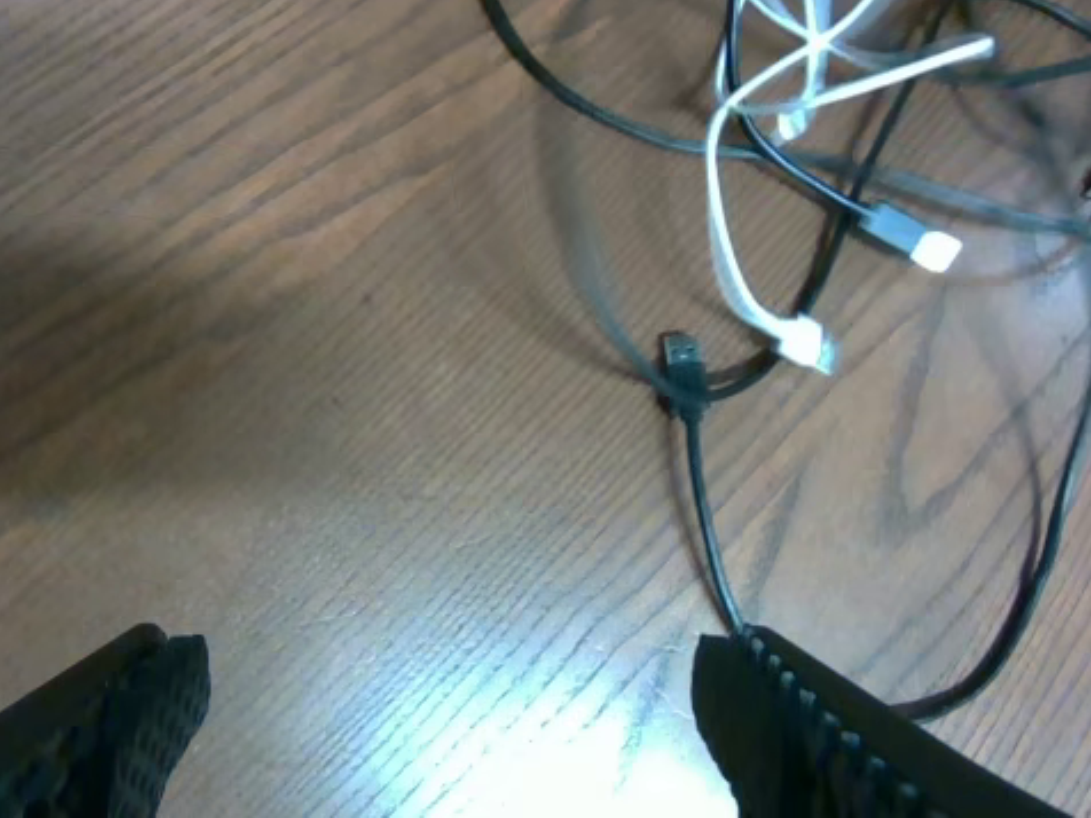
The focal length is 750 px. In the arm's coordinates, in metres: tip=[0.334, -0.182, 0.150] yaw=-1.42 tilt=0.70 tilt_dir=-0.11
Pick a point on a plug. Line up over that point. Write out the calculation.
Plug: at (931, 246)
Spot straight below the gripper: (351, 607)
Offset right in the image ≈ 0.244 m
Offset up in the image ≈ 0.151 m
Image right, in the arm's axes = (cos(yaw), sin(yaw)) = (cos(-1.42), sin(-1.42)) = (0.150, -0.989)
Image up, in the arm's axes = (-sin(yaw), cos(yaw)) = (0.989, 0.150)
Move = offset right × image right + offset up × image up = 0.244 × (0.150, -0.989) + 0.151 × (0.989, 0.150) = (0.186, -0.219) m
New position = tip + move = (0.334, -0.182) + (0.186, -0.219) = (0.520, -0.401) m
Length of the move = √(0.186² + (-0.219)²) = 0.287 m
Lined up before the move (within 0.02 m)? 0.287 ≥ 0.02, so no
